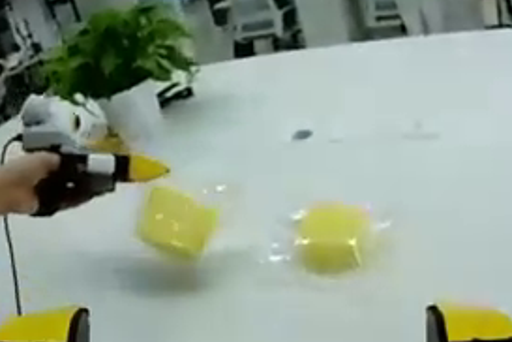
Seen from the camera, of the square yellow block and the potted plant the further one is the potted plant.
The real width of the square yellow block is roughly 92 mm.
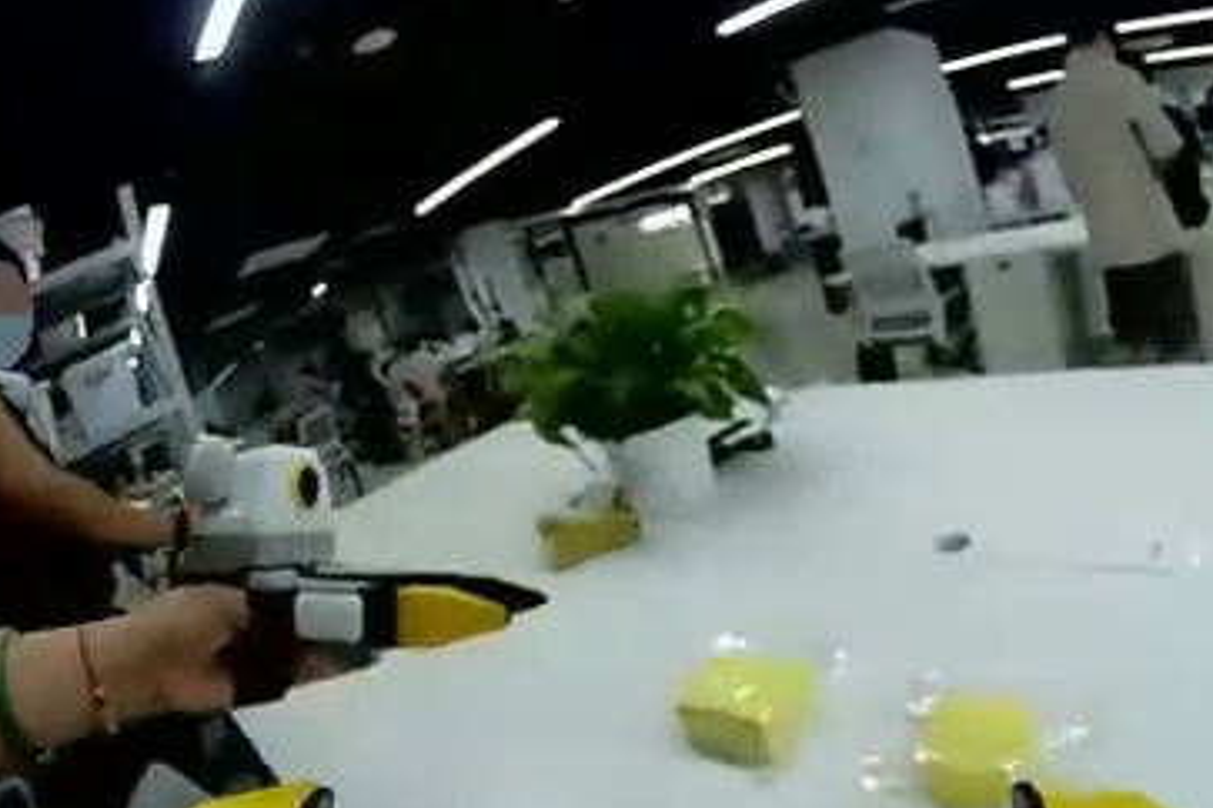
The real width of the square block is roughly 100 mm.
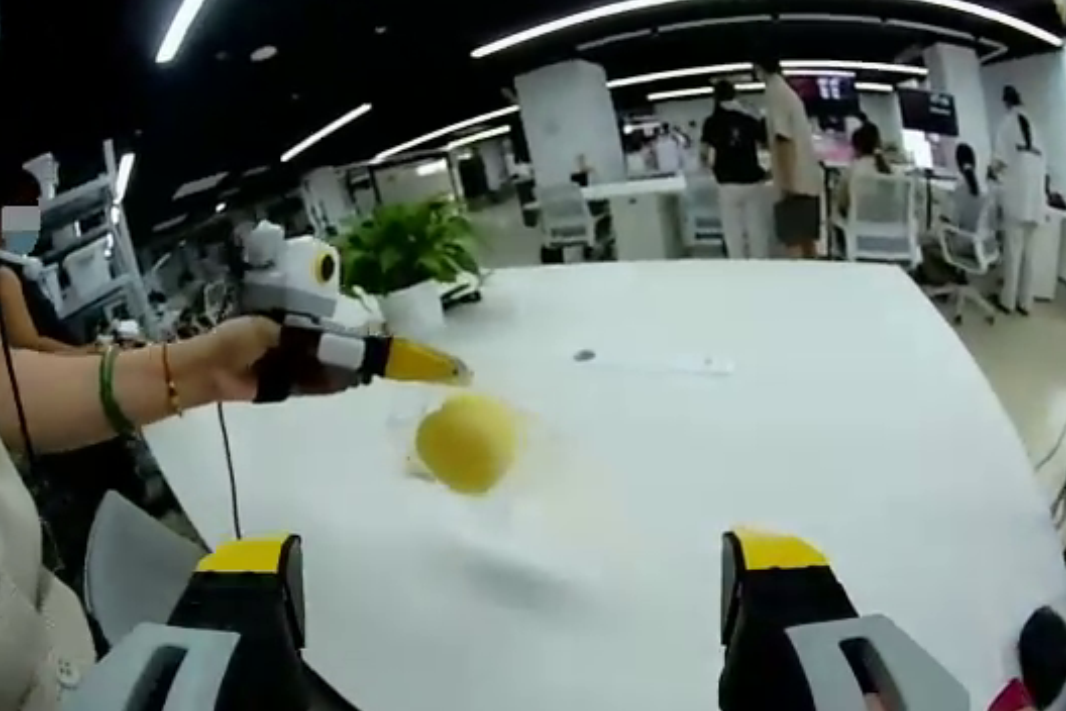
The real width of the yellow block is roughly 75 mm.
